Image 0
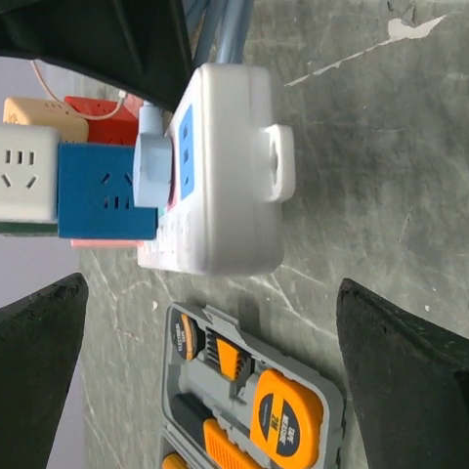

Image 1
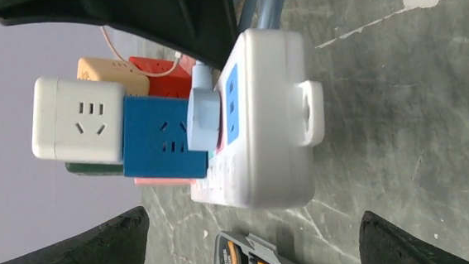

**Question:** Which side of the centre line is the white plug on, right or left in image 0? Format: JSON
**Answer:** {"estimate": "left"}

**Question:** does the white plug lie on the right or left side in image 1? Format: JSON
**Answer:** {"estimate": "left"}

